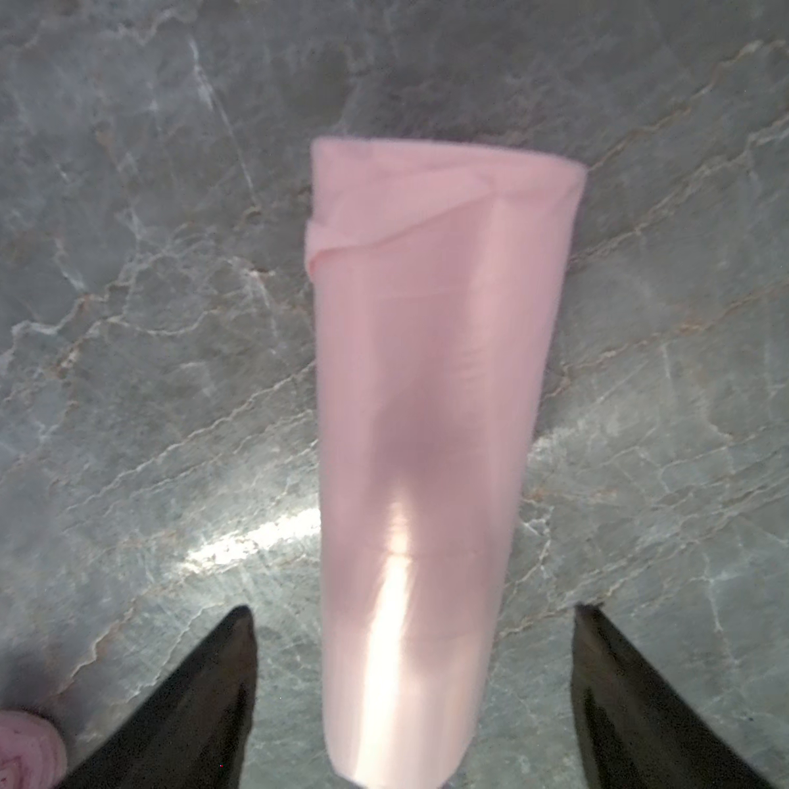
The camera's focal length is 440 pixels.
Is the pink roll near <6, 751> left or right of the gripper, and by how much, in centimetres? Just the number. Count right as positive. -14.1
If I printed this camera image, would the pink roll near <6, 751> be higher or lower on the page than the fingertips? lower
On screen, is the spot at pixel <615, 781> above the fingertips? no
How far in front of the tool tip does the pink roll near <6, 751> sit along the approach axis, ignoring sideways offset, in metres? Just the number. 0.021
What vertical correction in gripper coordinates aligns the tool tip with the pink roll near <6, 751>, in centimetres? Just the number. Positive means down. 8.7
